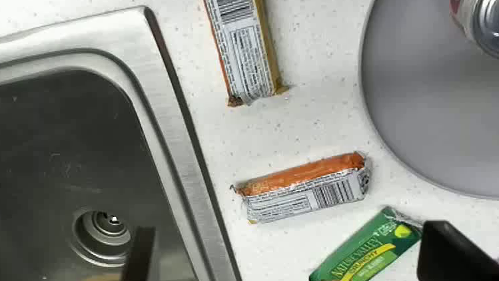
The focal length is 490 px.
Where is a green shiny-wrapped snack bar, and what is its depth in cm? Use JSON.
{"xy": [366, 251], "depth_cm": 46.9}
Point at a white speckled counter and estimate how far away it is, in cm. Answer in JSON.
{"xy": [320, 121], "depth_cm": 41.0}
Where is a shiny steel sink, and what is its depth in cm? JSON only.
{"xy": [181, 153], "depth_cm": 45.0}
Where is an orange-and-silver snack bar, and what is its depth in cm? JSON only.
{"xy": [307, 189], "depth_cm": 42.4}
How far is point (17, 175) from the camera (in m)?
0.524
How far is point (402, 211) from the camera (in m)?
0.443
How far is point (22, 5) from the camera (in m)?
0.410
